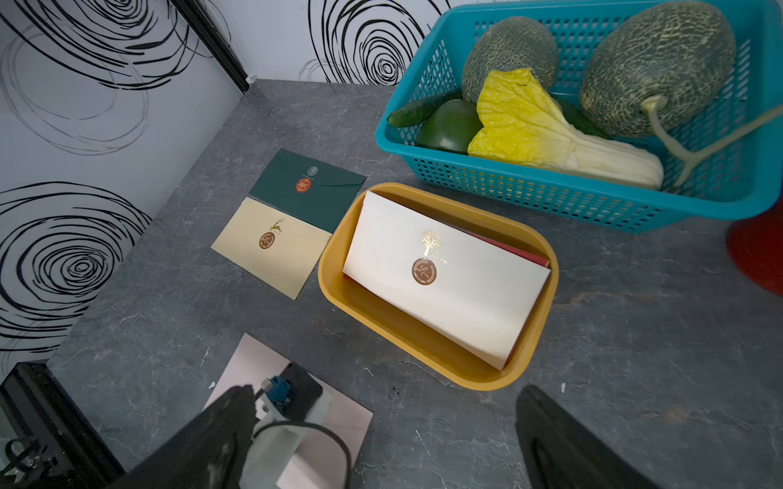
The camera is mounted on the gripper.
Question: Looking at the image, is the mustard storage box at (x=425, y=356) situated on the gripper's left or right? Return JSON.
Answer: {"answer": "right"}

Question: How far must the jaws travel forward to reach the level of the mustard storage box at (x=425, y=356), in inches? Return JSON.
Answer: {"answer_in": 5.0}

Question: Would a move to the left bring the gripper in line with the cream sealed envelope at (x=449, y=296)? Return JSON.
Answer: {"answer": false}

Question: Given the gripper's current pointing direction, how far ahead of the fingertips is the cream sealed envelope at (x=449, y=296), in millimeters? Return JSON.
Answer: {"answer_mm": 182}

